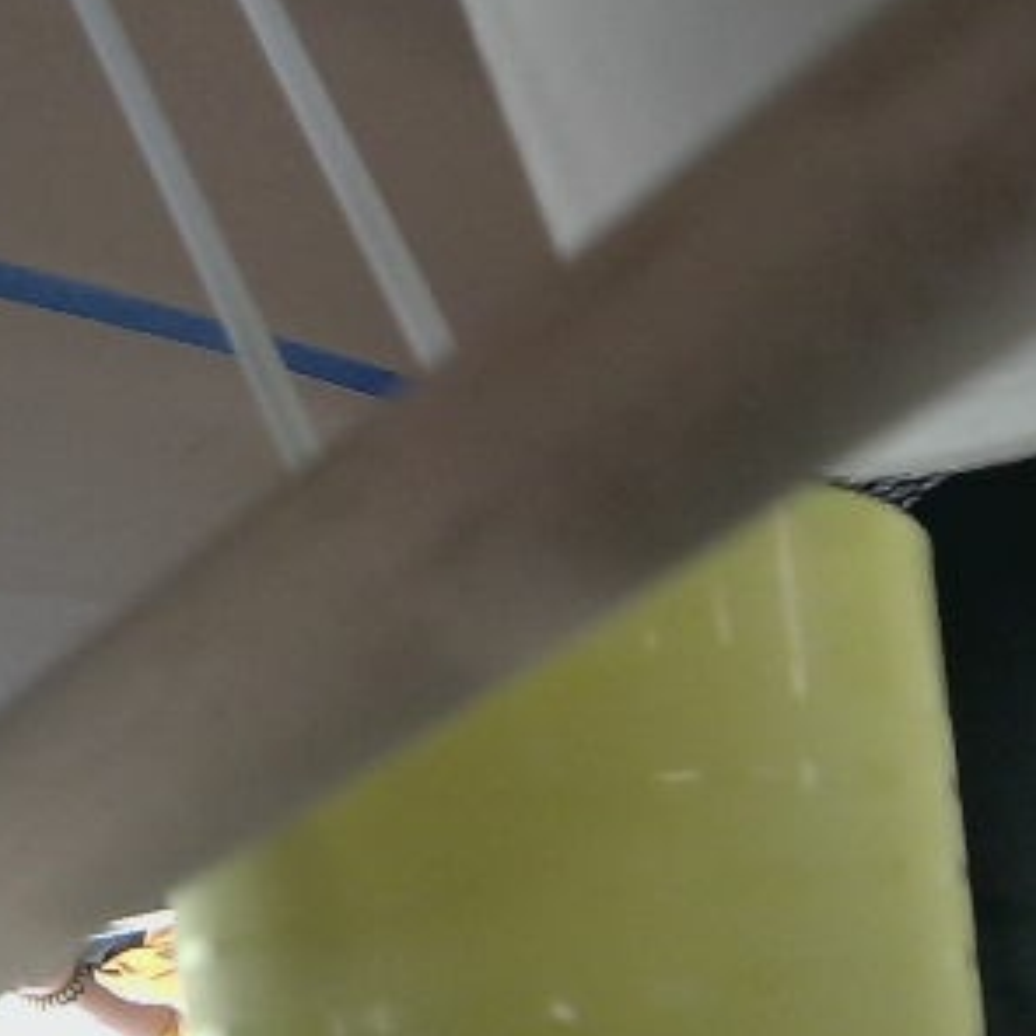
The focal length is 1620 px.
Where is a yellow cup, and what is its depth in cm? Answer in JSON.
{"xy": [610, 981], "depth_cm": 10.5}
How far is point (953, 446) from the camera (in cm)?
12.1
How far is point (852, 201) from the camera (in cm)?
6.1
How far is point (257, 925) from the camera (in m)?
0.114
